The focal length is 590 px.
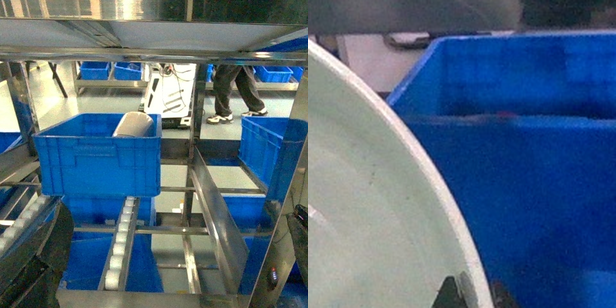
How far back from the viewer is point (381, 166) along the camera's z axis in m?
0.10

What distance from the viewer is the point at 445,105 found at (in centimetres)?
96.2

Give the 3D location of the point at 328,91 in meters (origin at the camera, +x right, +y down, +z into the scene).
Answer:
(-0.022, -0.010, 0.095)

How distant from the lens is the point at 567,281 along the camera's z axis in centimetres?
63.2

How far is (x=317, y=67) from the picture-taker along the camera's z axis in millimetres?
89

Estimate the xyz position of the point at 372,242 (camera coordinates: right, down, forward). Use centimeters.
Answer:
(-1.7, 1.7, 11.4)

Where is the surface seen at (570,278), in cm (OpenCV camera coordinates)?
(11.2, 13.2, 63.6)

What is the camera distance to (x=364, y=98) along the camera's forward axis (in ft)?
0.29

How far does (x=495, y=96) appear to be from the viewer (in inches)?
39.17

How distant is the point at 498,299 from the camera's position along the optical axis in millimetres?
88

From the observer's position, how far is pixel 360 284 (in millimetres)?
117

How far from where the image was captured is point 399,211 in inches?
4.25
